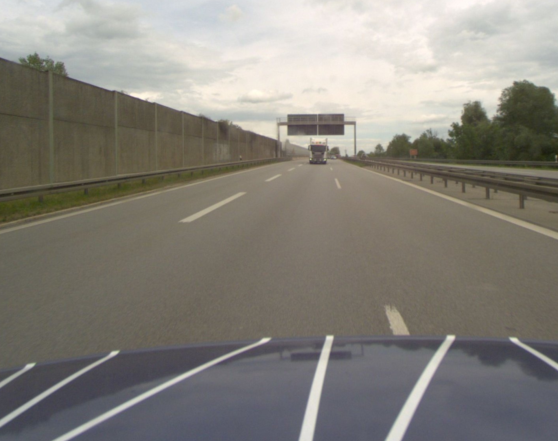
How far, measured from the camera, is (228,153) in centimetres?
3608

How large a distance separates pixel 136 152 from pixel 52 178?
574cm

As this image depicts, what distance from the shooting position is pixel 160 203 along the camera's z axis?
43.4ft

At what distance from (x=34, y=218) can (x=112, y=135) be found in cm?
812

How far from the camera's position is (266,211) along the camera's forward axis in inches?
414

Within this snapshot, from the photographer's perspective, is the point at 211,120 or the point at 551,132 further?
the point at 551,132

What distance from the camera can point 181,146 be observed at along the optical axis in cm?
2499

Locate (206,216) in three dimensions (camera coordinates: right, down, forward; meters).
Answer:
(-1.88, -0.19, 10.30)

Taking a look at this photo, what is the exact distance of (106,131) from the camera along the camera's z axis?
16.9 metres

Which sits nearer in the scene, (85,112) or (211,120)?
(85,112)

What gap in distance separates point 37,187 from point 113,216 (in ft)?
14.6

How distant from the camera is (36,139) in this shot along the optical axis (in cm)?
1321

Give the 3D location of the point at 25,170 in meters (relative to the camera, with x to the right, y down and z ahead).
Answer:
(-8.17, -1.76, 13.01)

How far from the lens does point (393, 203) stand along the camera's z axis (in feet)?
36.2

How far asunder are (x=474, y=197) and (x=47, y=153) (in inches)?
597

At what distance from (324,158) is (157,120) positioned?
3263 cm

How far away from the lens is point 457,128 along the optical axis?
56.0m

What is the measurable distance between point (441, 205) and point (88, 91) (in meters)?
14.6

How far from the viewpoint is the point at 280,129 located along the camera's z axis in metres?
69.4

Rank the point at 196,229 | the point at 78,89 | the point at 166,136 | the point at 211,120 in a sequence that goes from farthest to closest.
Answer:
the point at 211,120 → the point at 166,136 → the point at 78,89 → the point at 196,229

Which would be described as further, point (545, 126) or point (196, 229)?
point (545, 126)

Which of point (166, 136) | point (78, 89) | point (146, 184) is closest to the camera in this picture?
point (78, 89)

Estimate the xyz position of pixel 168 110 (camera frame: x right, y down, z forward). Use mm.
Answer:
(-6765, -6956, 22887)
